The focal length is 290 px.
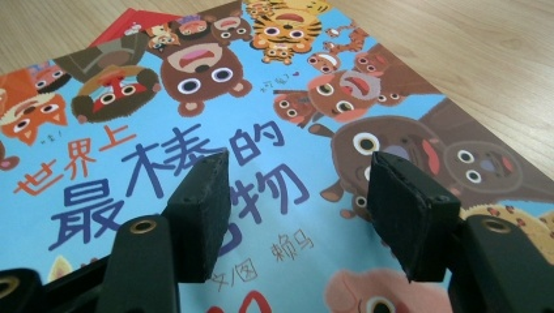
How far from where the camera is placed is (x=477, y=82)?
17.3 cm

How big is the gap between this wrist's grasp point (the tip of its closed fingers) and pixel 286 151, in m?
0.015

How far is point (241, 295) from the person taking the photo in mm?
94

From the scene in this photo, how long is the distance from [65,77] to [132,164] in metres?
0.078

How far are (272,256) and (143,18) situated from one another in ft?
0.637

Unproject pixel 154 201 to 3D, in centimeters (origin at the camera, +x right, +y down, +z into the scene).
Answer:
(-4.9, 1.8, 11.3)

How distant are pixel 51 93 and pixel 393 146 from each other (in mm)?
175

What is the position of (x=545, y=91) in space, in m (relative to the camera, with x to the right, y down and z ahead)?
(0.159, -0.038, 0.167)

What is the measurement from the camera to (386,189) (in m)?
0.081

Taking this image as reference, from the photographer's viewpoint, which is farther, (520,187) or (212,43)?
(212,43)

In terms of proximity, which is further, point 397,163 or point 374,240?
point 374,240

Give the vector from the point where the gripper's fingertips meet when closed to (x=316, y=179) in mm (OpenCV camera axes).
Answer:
(8, 3, 4)

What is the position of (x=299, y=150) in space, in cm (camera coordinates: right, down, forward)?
(1.0, -0.2, 12.5)

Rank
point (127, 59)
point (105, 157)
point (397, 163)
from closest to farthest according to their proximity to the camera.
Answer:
point (397, 163), point (105, 157), point (127, 59)

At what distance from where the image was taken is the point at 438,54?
0.189m

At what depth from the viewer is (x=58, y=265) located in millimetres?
101

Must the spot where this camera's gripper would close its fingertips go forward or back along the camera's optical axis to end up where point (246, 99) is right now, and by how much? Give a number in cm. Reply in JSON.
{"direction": "forward", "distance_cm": 3.0}

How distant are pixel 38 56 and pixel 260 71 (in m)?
0.168

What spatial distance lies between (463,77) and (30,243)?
234 mm

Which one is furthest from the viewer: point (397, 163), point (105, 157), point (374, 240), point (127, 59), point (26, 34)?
point (26, 34)

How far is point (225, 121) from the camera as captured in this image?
135 mm

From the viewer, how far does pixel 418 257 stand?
68mm

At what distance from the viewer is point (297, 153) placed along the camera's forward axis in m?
0.124

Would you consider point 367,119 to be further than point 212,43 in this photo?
No

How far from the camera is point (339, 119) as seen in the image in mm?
134

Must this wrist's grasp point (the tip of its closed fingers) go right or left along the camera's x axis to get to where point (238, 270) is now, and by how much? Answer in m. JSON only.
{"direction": "left", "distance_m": 0.022}

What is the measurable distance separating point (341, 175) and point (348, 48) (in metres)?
0.084
